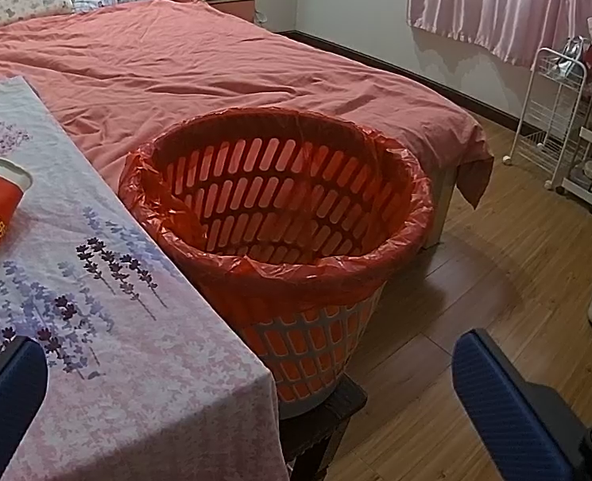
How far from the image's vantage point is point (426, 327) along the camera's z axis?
1.253 metres

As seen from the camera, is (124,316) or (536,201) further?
(536,201)

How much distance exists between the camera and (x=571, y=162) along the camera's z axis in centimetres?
188.7

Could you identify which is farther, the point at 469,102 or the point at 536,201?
the point at 469,102

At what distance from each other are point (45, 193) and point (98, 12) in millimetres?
1899

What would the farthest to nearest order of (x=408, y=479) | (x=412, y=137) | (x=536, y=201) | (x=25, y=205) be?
(x=536, y=201) → (x=412, y=137) → (x=408, y=479) → (x=25, y=205)

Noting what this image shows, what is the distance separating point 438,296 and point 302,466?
77.8 cm

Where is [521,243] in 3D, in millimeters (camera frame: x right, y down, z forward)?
(787, 23, 1583)

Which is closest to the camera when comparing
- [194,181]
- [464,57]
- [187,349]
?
[187,349]

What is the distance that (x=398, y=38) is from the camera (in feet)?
8.866

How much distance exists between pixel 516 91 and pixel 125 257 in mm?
2465

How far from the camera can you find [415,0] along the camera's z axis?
2.439 m

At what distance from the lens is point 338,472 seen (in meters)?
0.912

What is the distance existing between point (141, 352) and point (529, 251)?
1.570m

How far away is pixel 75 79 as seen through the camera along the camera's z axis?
4.169 feet

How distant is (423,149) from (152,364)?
0.999m

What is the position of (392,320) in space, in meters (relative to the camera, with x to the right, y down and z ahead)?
(0.252, 0.211, 1.258)

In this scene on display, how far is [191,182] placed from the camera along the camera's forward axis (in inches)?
20.14

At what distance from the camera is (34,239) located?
12.20 inches

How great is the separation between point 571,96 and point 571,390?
147.7cm

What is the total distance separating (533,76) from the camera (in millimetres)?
2091

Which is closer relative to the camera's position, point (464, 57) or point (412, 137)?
point (412, 137)

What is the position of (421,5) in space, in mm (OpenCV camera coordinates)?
(721, -1281, 2435)
